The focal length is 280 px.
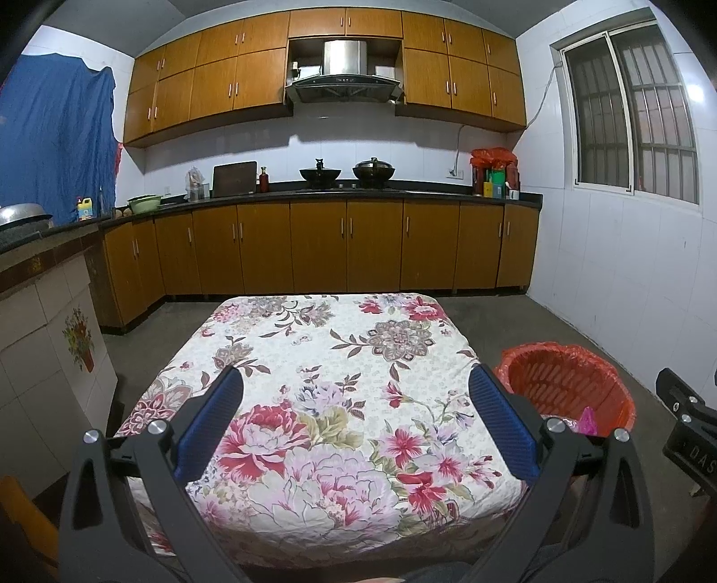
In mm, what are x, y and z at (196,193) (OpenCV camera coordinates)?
(-1371, -847, 1957)

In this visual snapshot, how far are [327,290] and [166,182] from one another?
77.42 inches

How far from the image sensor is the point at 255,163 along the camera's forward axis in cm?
207.4

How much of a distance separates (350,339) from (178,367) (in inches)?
12.84

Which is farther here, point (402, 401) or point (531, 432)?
point (402, 401)

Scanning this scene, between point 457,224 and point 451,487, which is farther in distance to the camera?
point 457,224

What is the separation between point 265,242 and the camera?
179.4 cm

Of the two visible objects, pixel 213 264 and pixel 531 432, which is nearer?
pixel 531 432

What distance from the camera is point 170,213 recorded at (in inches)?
65.35

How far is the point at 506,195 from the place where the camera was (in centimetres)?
198.2

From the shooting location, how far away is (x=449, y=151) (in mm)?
2142

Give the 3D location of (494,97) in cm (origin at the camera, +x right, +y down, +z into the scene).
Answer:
(113.3, -161.6, 163.9)

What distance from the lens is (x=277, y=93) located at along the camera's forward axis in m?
1.58

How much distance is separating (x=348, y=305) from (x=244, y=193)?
1.94 metres

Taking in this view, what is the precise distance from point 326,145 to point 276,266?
44.14 inches

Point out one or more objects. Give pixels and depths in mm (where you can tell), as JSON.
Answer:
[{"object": "tiled counter", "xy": [40, 305]}, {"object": "floral tablecloth", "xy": [332, 403], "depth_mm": 350}]

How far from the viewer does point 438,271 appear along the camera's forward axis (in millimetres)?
1940

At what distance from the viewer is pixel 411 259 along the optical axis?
189.7cm
